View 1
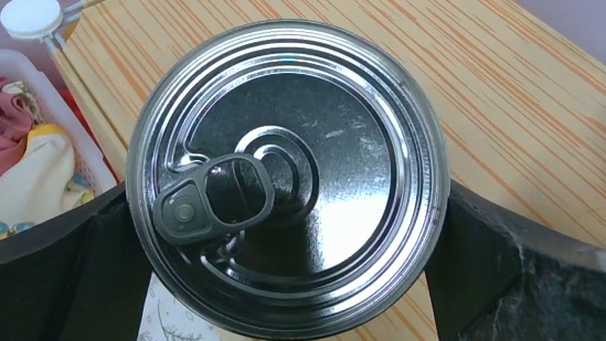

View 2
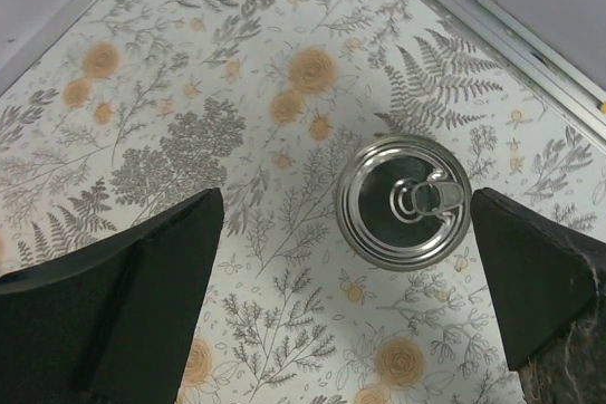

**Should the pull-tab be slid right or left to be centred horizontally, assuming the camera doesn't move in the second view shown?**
Left

